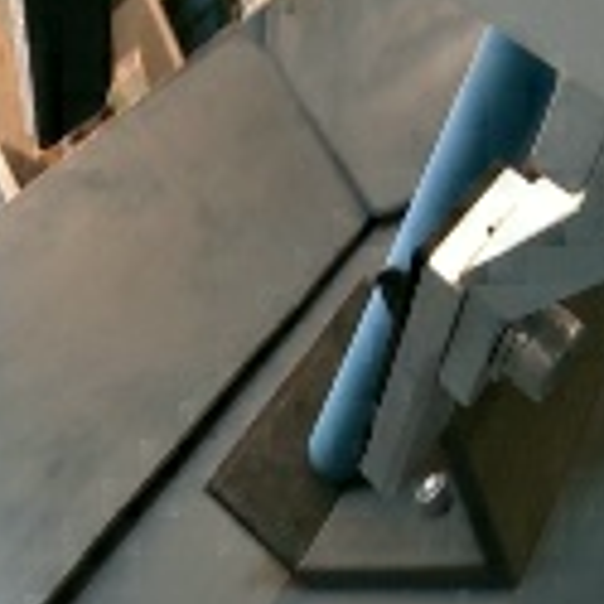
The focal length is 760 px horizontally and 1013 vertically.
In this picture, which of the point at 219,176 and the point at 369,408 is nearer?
the point at 369,408

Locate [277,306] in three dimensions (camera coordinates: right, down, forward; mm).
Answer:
(-17, 3, 496)

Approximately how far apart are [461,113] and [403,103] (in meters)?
0.363

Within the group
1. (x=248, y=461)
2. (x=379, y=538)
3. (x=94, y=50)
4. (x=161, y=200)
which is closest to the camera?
(x=94, y=50)

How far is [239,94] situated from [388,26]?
0.127 metres

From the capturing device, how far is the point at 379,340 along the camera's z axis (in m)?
0.250

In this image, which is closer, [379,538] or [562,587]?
[562,587]

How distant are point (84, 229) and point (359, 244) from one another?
0.193 metres

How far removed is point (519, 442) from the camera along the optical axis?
0.223 m

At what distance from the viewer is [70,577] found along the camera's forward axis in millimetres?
355

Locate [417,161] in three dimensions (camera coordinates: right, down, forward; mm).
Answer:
(75, -69, 541)

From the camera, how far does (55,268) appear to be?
0.481 metres

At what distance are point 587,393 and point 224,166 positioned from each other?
0.366m

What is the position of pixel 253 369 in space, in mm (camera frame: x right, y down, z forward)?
(-30, 31, 469)

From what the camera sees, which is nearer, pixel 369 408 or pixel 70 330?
pixel 369 408

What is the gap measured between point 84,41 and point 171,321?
318mm

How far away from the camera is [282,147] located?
0.609 metres

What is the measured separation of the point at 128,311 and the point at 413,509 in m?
0.266

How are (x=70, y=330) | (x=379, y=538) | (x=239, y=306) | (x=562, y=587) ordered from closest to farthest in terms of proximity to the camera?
(x=562, y=587) → (x=379, y=538) → (x=70, y=330) → (x=239, y=306)

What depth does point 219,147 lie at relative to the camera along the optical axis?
593 millimetres

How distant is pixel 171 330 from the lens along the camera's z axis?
46.4 centimetres

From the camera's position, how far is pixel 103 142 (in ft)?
1.872

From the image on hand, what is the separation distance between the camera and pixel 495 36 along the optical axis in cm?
19.5
